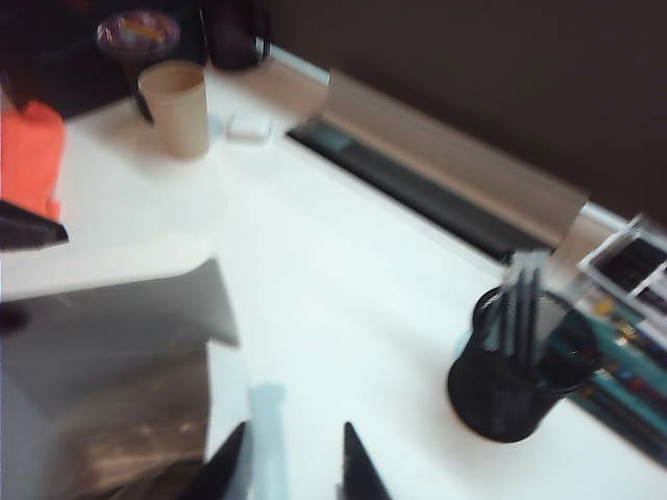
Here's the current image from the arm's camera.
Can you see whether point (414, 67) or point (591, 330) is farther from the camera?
point (414, 67)
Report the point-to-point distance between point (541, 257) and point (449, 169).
0.266 m
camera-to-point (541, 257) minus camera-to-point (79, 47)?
-0.242 m
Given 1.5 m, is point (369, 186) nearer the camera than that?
yes
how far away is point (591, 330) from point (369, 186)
0.307 m
